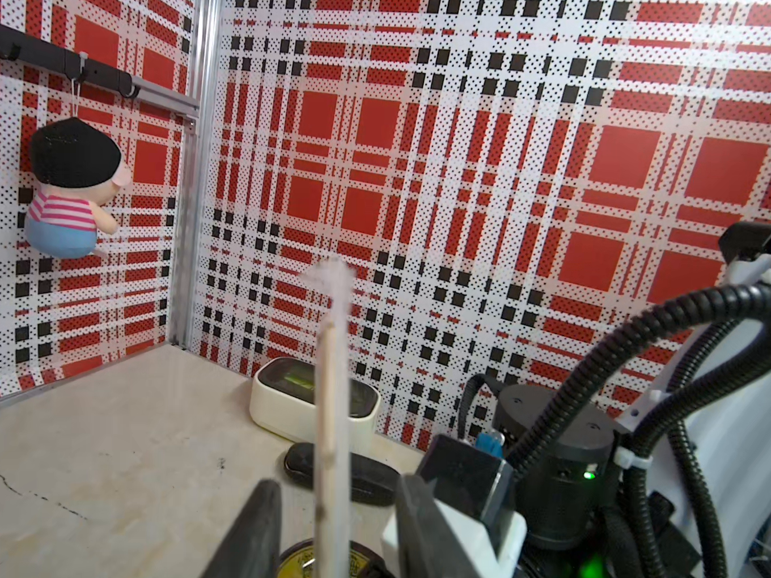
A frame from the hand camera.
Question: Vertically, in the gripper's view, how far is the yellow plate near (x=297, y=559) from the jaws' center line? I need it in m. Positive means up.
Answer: -0.324

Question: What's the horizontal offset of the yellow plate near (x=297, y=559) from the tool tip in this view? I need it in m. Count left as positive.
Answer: 0.038

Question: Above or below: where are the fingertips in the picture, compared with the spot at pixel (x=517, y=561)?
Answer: above

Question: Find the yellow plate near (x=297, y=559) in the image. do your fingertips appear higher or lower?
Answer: higher

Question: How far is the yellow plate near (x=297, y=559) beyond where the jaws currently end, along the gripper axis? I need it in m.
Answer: 0.165

